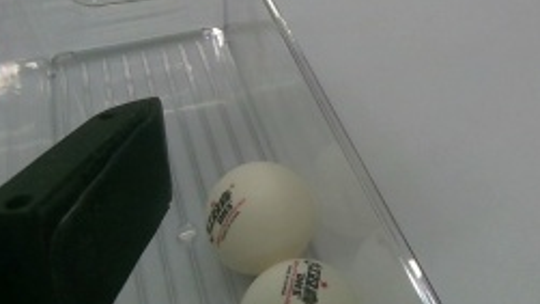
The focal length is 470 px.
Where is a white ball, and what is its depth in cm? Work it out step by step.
Pixel: (261, 214)
Opposite edges: (210, 235), (311, 193)
Span in the image = sqrt((311 - 210)^2 + (235 - 193)^2) = 109 px
True span: about 3.7 cm
Distance = focal length * true span / span in the image = 470 * 3.7 / 109 = 16.0 cm
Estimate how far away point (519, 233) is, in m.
0.208
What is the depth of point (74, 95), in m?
0.232
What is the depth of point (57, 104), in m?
0.227
